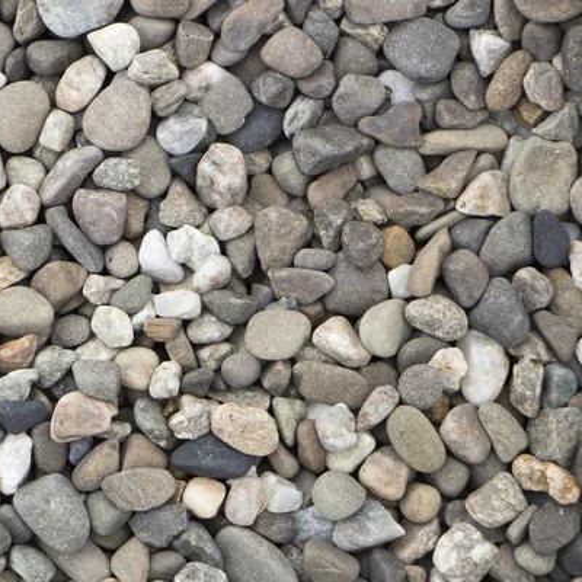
**Question:** What distance is the dark gray stone near [211, 459] from the camera at?
**Answer:** Measured from the camera, the dark gray stone near [211, 459] is 23.2 in away.

**Question:** What's the camera's distance to the point at [397, 197]?
**Answer:** Looking through the camera, the point at [397, 197] is about 24.3 in away.

**Question:** What is the true 3D distance from the dark gray stone near [211, 459] to the point at [232, 371]?
**Answer:** As the crow flies, the dark gray stone near [211, 459] to the point at [232, 371] is 1.5 in.

